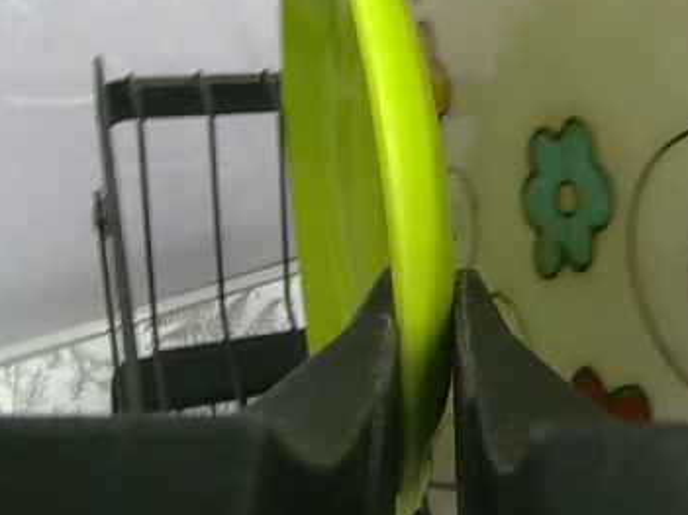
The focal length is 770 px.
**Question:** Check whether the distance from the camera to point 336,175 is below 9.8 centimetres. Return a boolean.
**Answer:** false

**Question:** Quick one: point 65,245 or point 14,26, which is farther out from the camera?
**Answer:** point 65,245

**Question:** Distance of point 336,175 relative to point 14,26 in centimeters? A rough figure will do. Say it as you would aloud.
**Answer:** twenty-three centimetres

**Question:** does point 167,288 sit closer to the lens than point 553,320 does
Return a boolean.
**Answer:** false

